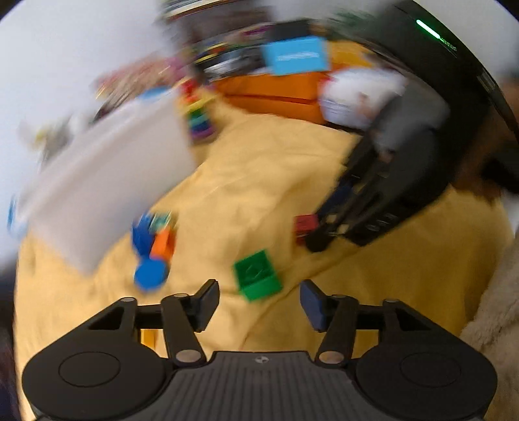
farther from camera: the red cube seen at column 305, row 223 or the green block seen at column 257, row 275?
The red cube.

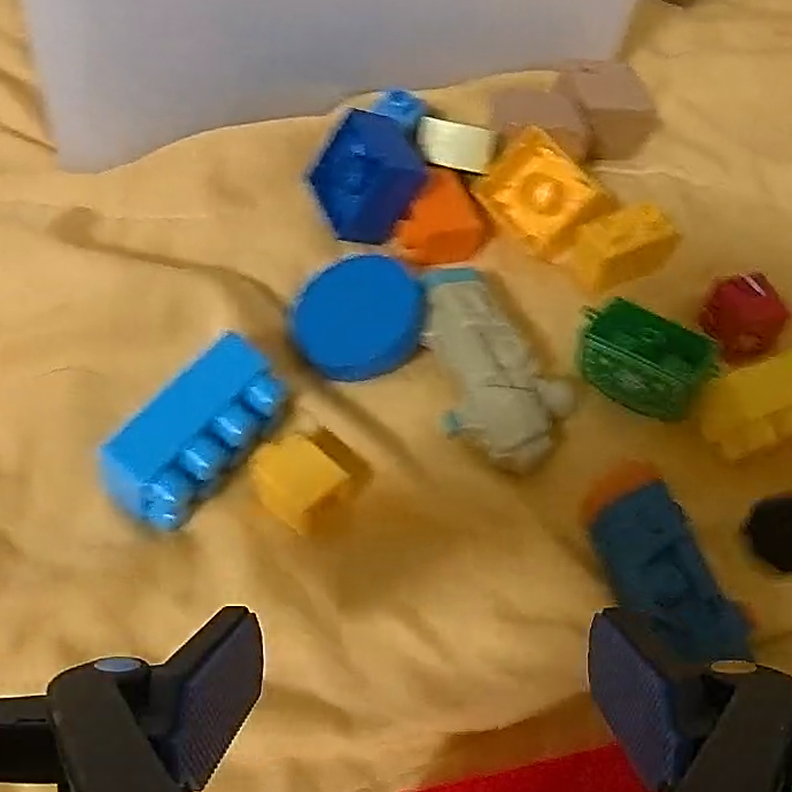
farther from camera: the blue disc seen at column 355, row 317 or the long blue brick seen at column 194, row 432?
The blue disc.

